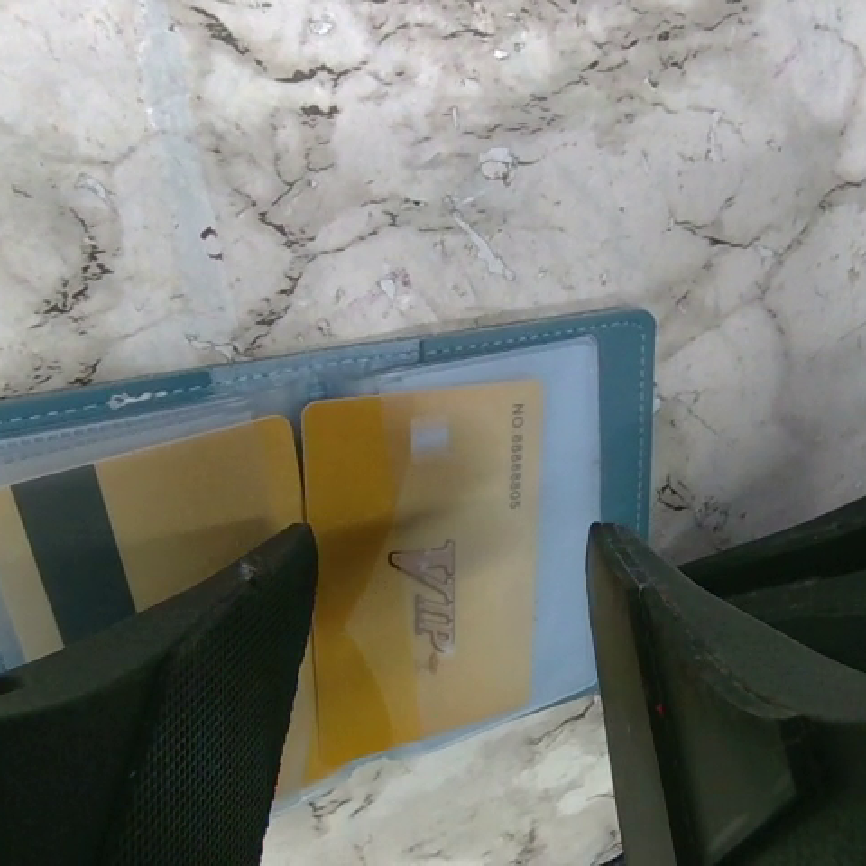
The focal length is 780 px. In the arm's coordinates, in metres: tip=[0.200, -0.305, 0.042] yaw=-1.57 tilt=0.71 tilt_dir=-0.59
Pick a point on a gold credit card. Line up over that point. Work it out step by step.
Gold credit card: at (426, 455)
Where the gripper would land: (411, 504)
Error right in the picture ≈ 0.003 m
Error up in the picture ≈ 0.010 m
Picture right, in the arm's axes = (cos(yaw), sin(yaw)) = (cos(-1.57), sin(-1.57)) = (0.001, -1.000)
Picture up, in the arm's axes = (-sin(yaw), cos(yaw)) = (1.000, 0.001)
Move = error right × picture right + error up × picture up = 0.003 × (0.001, -1.000) + 0.010 × (1.000, 0.001) = (0.010, -0.003) m
Goal = tip + move = (0.200, -0.305) + (0.010, -0.003) = (0.210, -0.308) m
Length of the move = √(0.010² + (-0.003)²) = 0.010 m
Lined up before the move (within 0.02 m)? 0.010 < 0.02, so yes
